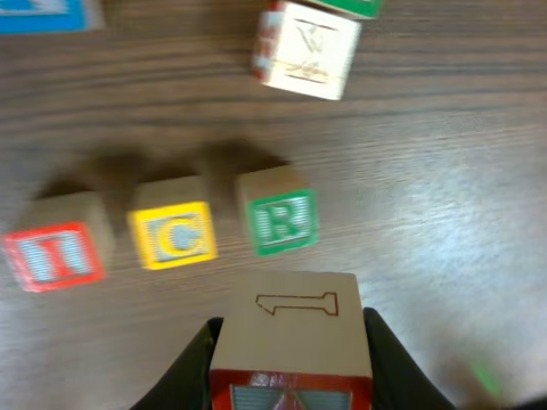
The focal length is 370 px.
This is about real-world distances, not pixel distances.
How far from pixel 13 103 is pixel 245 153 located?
0.098 meters

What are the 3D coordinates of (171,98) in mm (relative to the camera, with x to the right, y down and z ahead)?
(-44, -47, 163)

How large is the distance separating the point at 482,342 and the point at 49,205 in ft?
1.055

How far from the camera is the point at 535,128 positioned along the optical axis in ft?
0.697

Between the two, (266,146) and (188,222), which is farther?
(266,146)

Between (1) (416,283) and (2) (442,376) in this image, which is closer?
(1) (416,283)

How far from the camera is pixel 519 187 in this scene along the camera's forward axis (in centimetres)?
23.0

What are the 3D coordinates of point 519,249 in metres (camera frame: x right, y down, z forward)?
(0.175, 0.032, 0.257)

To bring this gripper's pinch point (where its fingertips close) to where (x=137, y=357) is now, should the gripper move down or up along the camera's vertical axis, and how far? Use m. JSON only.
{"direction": "down", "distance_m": 0.058}

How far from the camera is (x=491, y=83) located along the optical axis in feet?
0.634

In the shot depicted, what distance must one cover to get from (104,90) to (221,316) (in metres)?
0.139

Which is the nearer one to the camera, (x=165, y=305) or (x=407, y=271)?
(x=165, y=305)

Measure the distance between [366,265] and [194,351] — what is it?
0.571ft

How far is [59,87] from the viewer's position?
152 mm

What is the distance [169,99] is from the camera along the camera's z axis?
0.163m

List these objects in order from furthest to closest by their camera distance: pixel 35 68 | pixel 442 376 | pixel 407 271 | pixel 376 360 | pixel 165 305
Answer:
pixel 442 376, pixel 407 271, pixel 165 305, pixel 35 68, pixel 376 360

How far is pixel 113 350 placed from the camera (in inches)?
8.55

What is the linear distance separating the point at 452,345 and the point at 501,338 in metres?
0.049

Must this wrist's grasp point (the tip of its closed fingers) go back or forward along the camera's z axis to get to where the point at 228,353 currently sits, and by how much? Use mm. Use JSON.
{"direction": "back", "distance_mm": 20}

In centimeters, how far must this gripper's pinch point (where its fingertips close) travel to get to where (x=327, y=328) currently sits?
2.1

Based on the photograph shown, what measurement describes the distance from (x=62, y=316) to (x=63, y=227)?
0.079 metres

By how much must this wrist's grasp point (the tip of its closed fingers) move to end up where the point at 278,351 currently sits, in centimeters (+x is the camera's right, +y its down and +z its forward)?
(-0.1, -0.5, -2.2)

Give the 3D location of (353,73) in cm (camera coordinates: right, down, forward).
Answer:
(3.8, -6.3, 17.5)

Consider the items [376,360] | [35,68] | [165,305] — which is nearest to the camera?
[376,360]

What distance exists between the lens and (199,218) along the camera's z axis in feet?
0.520

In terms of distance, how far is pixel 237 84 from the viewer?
16.6cm

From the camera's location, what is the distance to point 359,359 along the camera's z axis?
7.2 centimetres
